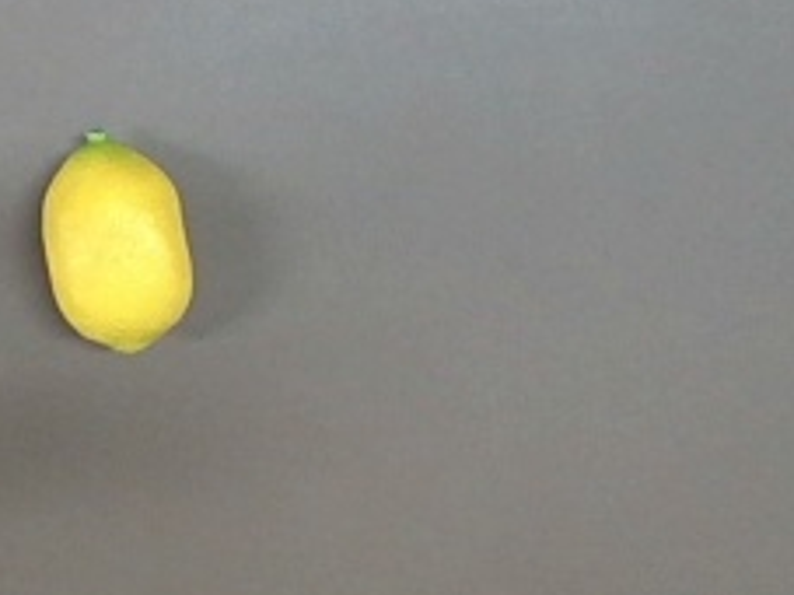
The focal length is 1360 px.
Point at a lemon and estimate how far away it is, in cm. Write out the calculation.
Position in the image: (117, 246)
Edge pixels: (97, 135), (133, 352)
Size in the image = √((133 - 97)² + (352 - 135)²) = 220 px
Physical size ≈ 9.2 cm
Distance from the camera = focal length · physical size / size in the image = 1360 · 9.2 / 220 = 56.9 cm
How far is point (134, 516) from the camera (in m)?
0.619
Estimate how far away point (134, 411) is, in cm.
61.3
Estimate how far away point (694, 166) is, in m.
0.597
